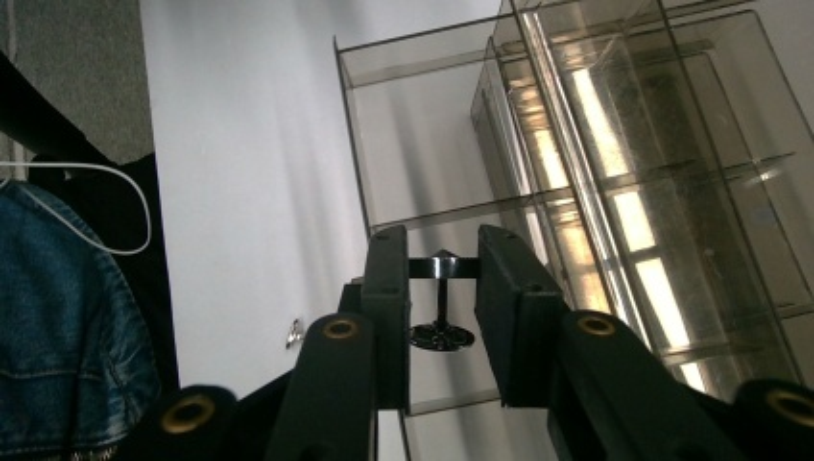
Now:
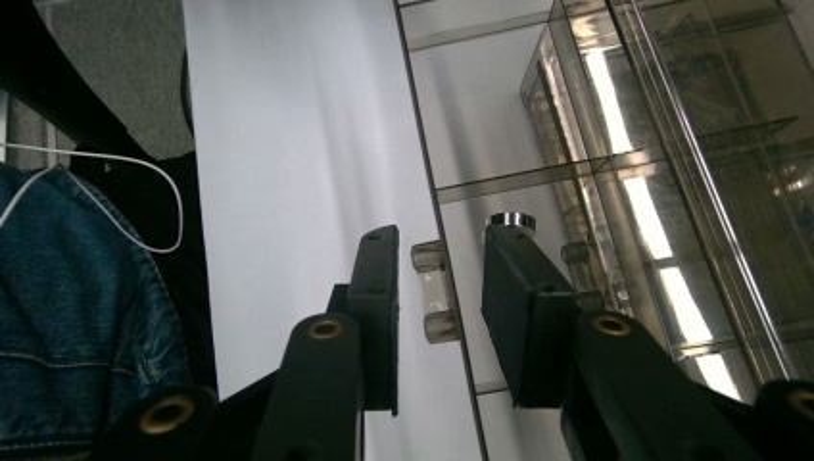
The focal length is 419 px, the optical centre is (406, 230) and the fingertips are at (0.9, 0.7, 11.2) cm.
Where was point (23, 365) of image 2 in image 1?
out of view
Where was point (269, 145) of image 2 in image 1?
[228, 165]
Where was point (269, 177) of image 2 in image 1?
[229, 196]
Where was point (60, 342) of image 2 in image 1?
[25, 354]
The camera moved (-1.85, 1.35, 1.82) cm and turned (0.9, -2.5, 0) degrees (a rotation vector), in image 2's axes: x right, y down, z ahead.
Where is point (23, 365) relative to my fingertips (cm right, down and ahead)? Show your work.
In image 1: out of view, so can't triangulate
Depth by eye ≈ 21.9 cm
Right of the camera ≈ -20.2 cm
Down from the camera ≈ 7.2 cm
From the fingertips = (right, down, depth) - fingertips = (-20.2, 7.2, 21.9) - (0.9, 0.7, 11.2) = (-21.1, 6.5, 10.7) cm
Between the fingers? no
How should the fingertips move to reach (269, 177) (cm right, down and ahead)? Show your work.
In image 1: (229, 196)
Lens distortion: small
Corrected for the turn = (229, 196) rotated by (-0.9, 2.5, 0) degrees = (250, 203)
Shift in y = 203 - 177 = 26 px
Pixels from centre = 203 - 230 = -27 px
Depth = (focal length × move down - pixels from centre × move ahead) / shift = (419 × 1.35 - (-27) × 1.82) / 26 = (565.65 - (-49.14)) / 26 = 614.79 / 26 = 23.6 cm
Right of the camera = (x - centre x) × depth / focal length = (269 - 406) × 23.6 / 419 = -7.7 cm
Down from the camera = (y - centre y) × depth / focal length = (177 - 230) × 23.6 / 419 = -3.0 cm
From the fingertips = (right, down, depth) - fingertips = (-7.7, -3.0, 23.6) - (0.9, 0.7, 11.2) = (-8.6, -3.7, 12.4) cm
Between the fingers? no
